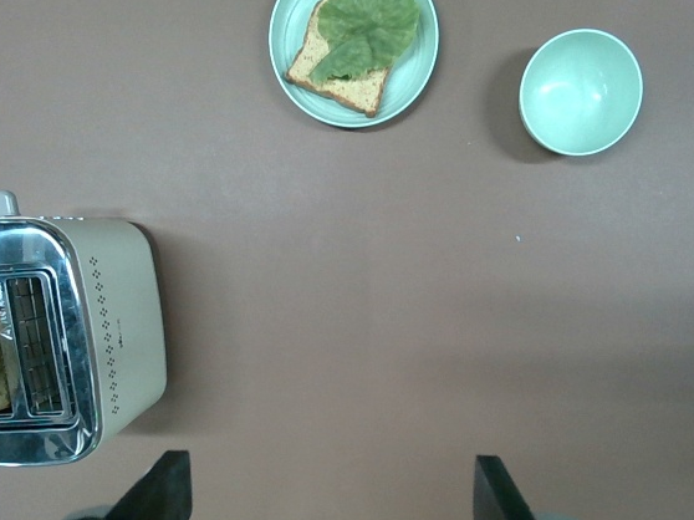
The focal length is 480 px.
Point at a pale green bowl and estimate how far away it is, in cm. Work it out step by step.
Position in the image: (581, 87)
Edges: (581, 29), (581, 154)
Size in the image = 154 - 29 = 125 px
Physical size ~ 13.5 cm
Distance = focal length * physical size / size in the image = 480 * 13.5 / 125 = 51.8 cm
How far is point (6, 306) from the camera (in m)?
0.464
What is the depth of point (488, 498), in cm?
13.2
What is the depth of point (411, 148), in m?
0.596
